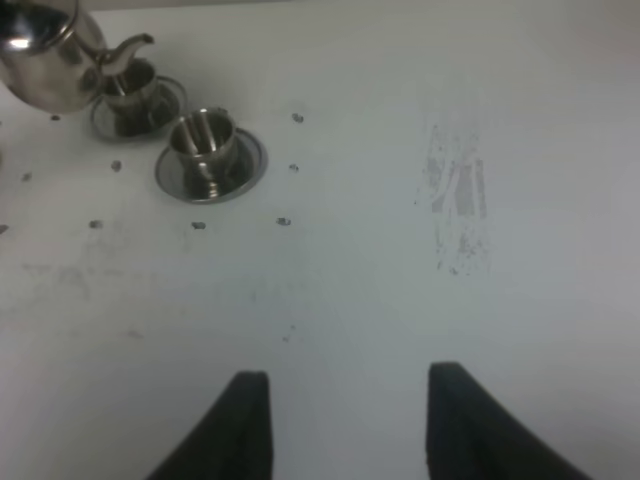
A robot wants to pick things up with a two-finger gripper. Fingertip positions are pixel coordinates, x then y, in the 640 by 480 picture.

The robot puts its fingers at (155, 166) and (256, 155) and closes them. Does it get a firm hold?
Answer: Yes

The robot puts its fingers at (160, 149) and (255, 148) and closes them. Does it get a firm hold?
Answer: Yes

